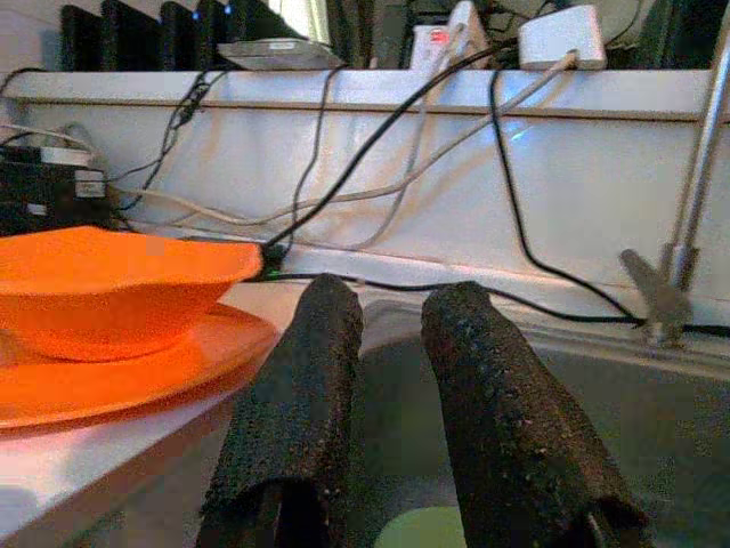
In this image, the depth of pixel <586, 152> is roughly 17.5 inches.
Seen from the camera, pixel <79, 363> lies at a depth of 10.4 inches.
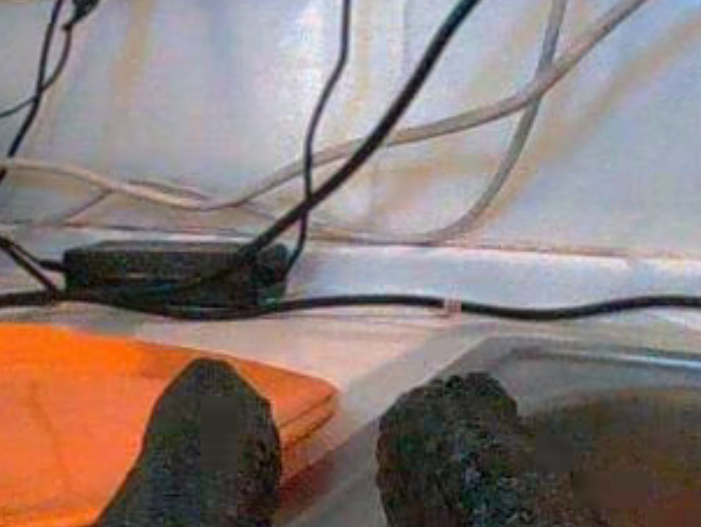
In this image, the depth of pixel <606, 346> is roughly 17.6 inches.
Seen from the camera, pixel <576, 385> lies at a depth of 16.0 inches.
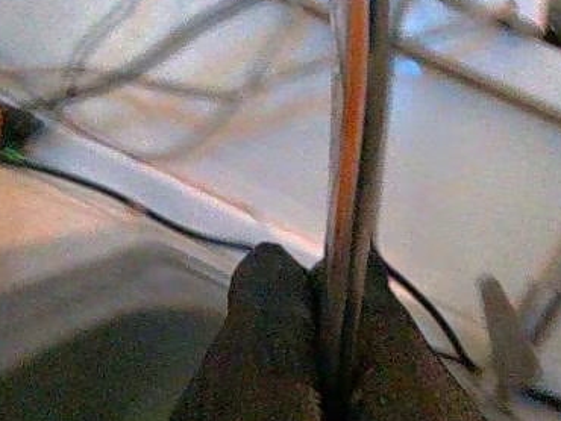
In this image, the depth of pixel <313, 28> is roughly 18.0 inches.
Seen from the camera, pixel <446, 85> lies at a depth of 17.9 inches.
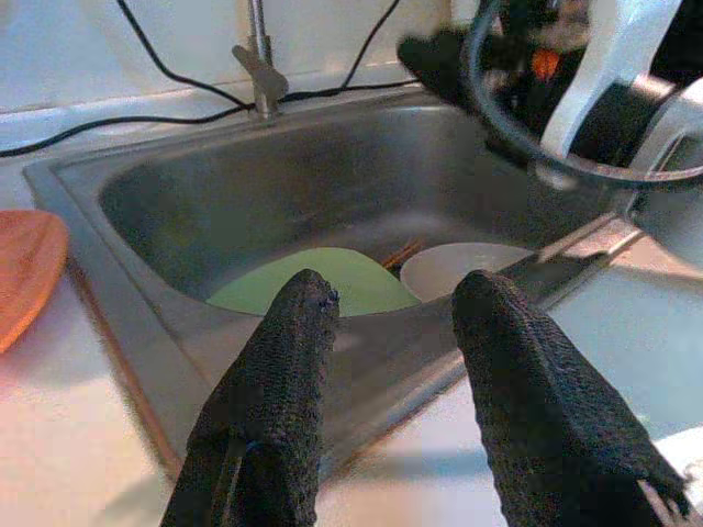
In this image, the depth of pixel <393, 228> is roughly 25.0 inches.
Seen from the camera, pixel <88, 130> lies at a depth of 18.2 inches.
